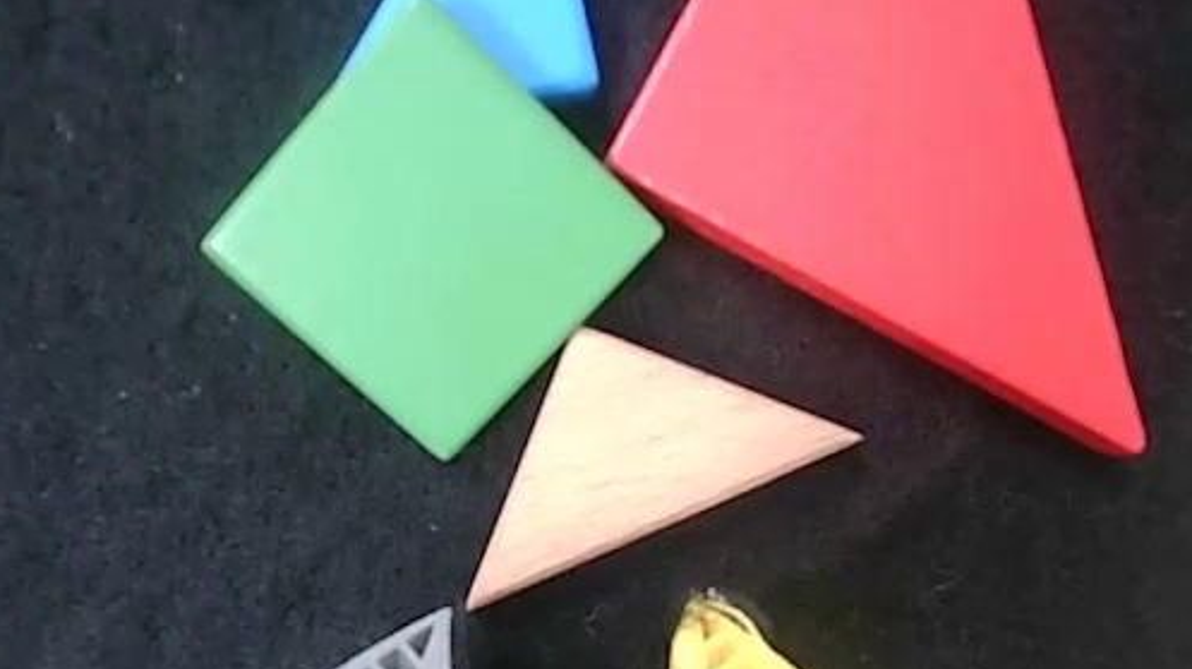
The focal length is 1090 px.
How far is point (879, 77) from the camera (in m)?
0.120
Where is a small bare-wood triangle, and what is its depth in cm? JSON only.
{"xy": [631, 480], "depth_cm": 12.1}
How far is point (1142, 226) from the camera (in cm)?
12.8
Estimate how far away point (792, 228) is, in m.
0.121
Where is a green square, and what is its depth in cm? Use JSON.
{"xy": [432, 252], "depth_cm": 11.6}
